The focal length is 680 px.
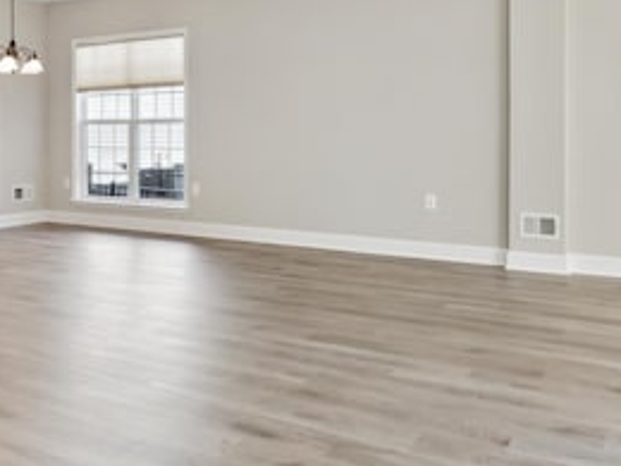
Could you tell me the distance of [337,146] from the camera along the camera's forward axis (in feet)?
20.3

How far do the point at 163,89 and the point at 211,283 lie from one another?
3.13m

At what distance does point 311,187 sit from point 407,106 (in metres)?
1.20

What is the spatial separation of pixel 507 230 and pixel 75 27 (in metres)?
5.32

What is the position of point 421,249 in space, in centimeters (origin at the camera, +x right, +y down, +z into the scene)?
(95, 11, 592)

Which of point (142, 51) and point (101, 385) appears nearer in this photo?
point (101, 385)

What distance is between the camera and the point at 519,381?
302cm

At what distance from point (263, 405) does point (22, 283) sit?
9.16 feet

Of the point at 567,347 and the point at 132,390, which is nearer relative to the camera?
the point at 132,390

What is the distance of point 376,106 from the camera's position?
5966 millimetres

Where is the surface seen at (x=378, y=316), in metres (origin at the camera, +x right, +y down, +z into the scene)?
(0.39, 0.46, 4.04)

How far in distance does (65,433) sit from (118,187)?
18.2ft

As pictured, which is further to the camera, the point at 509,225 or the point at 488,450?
the point at 509,225

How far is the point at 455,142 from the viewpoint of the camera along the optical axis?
5.67 meters

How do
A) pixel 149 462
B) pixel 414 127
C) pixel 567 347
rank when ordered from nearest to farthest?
pixel 149 462
pixel 567 347
pixel 414 127

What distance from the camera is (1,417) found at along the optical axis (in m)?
2.59

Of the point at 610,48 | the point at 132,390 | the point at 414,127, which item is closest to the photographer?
the point at 132,390

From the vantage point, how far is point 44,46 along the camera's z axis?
7824mm

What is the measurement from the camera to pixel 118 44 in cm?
735

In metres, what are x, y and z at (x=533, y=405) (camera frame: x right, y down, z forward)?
(0.86, 0.65, 2.76)

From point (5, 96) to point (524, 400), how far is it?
6703mm

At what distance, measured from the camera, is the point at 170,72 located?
706cm

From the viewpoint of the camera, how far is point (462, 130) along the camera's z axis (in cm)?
562
